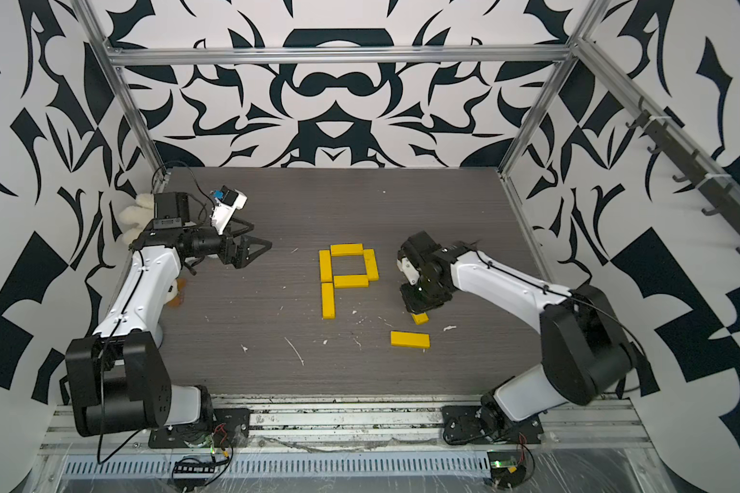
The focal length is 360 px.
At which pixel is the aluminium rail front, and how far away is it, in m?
(340, 424), 0.766 m
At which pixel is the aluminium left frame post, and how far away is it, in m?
(156, 166), 1.233 m
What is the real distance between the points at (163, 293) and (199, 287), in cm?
44.1
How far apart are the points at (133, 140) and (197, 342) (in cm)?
65.5
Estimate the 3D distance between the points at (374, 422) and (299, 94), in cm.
85.4
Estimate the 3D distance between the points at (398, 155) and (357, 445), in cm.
84.8
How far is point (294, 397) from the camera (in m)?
0.814
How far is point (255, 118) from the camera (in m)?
1.106
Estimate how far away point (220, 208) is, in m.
0.715
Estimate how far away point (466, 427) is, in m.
0.751
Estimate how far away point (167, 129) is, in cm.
114.3
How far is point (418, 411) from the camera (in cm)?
78.4
